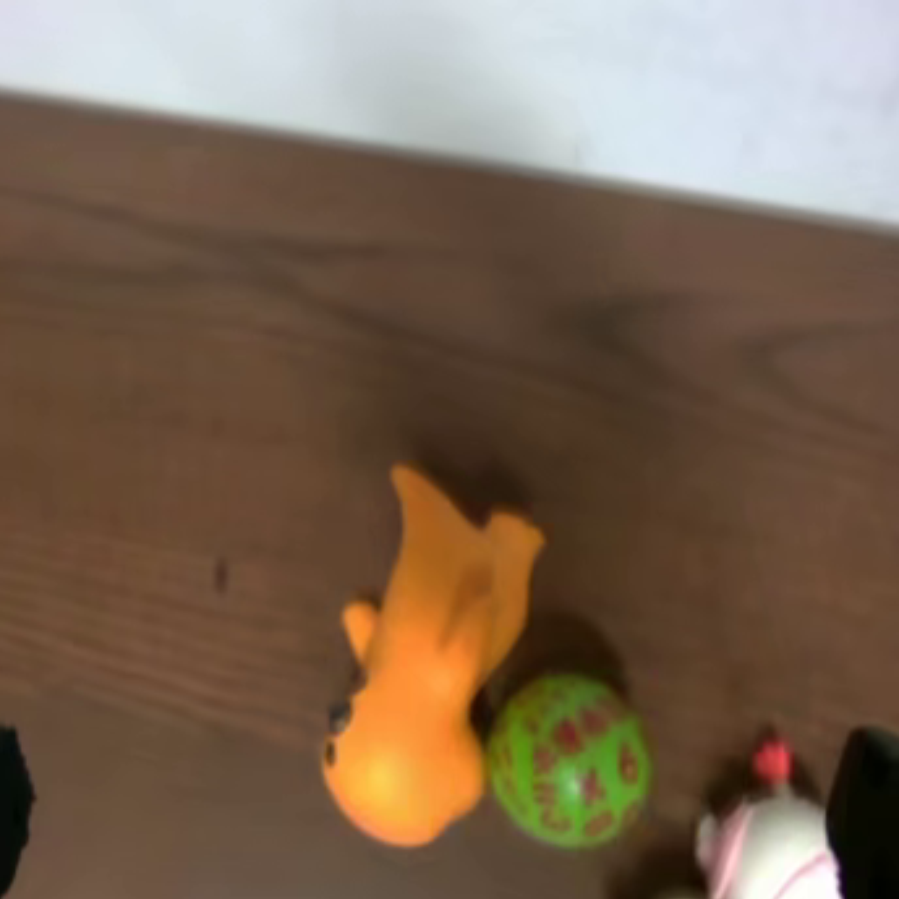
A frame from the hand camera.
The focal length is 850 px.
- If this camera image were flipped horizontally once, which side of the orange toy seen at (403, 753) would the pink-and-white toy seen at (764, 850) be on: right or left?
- left
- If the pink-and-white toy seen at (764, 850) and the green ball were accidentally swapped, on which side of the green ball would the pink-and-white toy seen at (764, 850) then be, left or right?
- left
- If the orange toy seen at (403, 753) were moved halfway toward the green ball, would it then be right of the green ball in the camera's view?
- no
